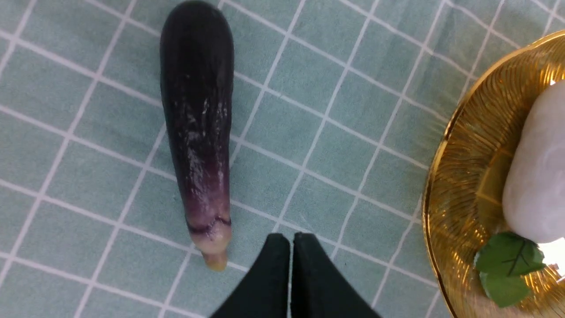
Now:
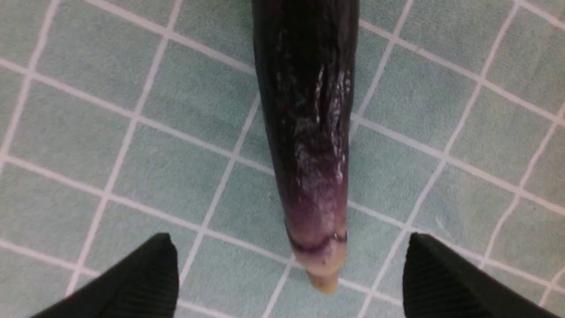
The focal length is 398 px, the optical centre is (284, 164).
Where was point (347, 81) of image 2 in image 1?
[224, 109]
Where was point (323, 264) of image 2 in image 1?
[212, 242]
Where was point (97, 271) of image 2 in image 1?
[28, 259]
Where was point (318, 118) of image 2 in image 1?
[204, 132]
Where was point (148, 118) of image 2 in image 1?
[79, 137]
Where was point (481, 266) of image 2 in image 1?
[335, 250]
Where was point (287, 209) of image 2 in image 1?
[184, 201]
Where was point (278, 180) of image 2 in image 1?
[179, 181]
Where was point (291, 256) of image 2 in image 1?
[191, 244]
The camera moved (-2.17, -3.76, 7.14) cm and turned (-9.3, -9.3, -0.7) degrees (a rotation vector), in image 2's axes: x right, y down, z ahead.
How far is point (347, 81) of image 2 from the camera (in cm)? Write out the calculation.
In image 1: (224, 109)
Lens distortion: small
Corrected for the turn = (224, 109) rotated by (9.3, 9.3, 0.7) degrees = (289, 42)
Disparity in x = 289 - 347 = -58 px
Pixels from centre = 289 - 284 = 5 px
Depth = (focal length × move right - pixels from centre × move ahead) / disparity = (398 × (-2.17) - 5 × 7.14) / (-58) = (-863.66 - 35.7) / (-58) = -899.36 / (-58) = 15.5 cm
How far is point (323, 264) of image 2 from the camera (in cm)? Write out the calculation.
In image 1: (212, 242)
Lens distortion: small
Corrected for the turn = (212, 242) rotated by (9.3, 9.3, 0.7) degrees = (278, 175)
Disparity in y = 175 - 264 = -89 px
Pixels from centre = 175 - 164 = 11 px
Depth = (focal length × move down - pixels from centre × move ahead) / disparity = (398 × (-3.76) - 11 × 7.14) / (-89) = (-1496.48 - 78.54) / (-89) = -1575.02 / (-89) = 17.7 cm
